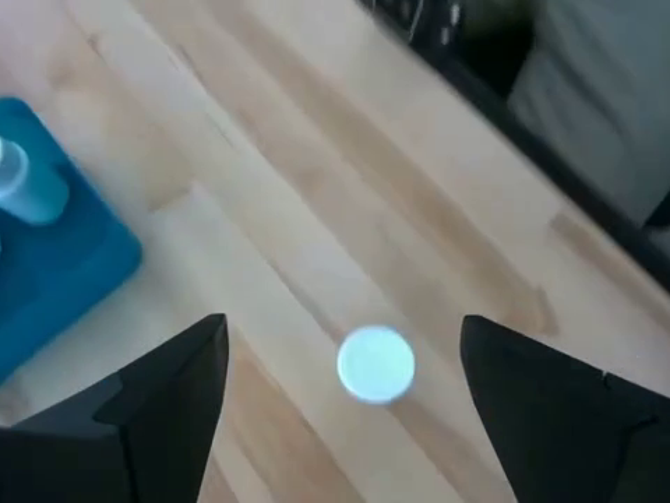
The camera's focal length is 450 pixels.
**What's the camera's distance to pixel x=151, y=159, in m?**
about 0.358 m

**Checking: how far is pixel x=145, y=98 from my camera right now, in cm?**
about 37.4 cm

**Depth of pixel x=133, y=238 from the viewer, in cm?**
about 32.3 cm

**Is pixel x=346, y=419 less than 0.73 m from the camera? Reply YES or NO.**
YES

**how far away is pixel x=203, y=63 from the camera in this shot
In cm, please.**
about 38.8 cm

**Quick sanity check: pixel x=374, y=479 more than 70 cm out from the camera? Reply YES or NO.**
NO

